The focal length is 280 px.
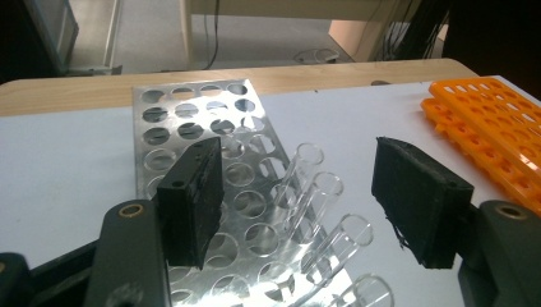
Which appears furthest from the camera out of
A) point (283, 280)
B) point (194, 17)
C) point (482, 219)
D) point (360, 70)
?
point (194, 17)

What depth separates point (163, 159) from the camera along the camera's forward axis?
18.2cm

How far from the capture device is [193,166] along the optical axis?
79 mm

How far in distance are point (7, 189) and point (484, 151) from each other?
0.48 meters

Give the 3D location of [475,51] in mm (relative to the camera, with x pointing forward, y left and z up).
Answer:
(1182, -882, 438)

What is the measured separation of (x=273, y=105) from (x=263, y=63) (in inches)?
58.88

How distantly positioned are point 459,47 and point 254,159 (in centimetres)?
145.3

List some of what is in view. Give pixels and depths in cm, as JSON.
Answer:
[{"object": "orange rack", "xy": [490, 120], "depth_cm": 32.1}, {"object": "metal rack", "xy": [192, 115], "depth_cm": 21.5}]

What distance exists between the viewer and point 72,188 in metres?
0.24

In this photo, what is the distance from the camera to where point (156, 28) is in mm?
1930

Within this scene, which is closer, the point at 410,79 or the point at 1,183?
the point at 1,183

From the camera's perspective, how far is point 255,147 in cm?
20.1

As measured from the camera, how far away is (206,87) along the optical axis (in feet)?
0.80

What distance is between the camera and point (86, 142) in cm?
27.6

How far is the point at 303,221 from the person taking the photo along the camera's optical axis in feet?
0.54

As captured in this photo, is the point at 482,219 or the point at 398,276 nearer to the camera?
the point at 482,219

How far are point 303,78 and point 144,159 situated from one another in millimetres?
332

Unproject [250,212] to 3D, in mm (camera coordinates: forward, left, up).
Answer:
(163, 12, -35)
